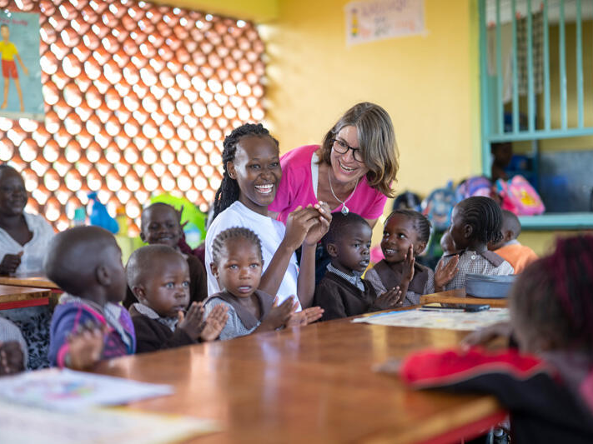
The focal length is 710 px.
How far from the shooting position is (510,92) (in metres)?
4.91

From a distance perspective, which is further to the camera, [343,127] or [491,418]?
[343,127]

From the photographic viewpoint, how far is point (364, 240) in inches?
88.7

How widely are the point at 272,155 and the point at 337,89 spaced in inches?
145

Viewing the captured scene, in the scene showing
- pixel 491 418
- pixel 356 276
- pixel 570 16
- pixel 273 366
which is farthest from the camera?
pixel 570 16

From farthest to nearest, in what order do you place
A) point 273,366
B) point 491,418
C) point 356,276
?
point 356,276 → point 273,366 → point 491,418

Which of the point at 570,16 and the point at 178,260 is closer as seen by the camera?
the point at 178,260

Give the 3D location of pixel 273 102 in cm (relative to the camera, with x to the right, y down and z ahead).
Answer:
(-19, -104, 612)

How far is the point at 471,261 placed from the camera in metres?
2.36

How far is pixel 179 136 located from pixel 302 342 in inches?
170

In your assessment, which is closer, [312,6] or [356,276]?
[356,276]

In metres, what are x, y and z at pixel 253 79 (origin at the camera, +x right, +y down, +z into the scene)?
(-0.37, -1.22, 6.05)

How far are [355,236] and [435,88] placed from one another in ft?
10.1

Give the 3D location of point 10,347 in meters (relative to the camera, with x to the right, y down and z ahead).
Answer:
(-0.48, 0.21, 1.20)

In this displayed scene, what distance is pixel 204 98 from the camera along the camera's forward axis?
5630mm

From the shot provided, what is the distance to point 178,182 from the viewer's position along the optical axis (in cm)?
540

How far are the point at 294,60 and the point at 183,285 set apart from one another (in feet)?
14.8

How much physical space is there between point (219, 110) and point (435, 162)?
1.82 m

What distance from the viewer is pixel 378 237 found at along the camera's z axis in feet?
17.2

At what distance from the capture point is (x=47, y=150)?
464cm

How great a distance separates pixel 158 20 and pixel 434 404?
4.95 metres

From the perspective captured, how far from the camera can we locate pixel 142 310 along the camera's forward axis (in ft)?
5.52

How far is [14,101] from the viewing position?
4.45m
